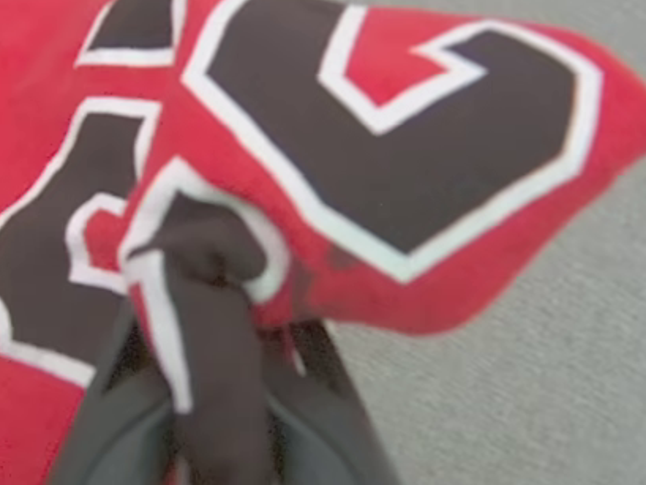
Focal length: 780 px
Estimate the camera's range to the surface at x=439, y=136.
Close to 8.3cm.

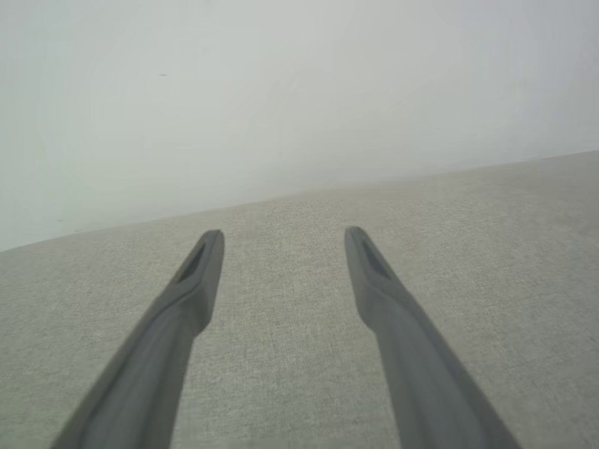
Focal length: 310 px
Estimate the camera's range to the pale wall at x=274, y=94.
Close to 51.0cm.

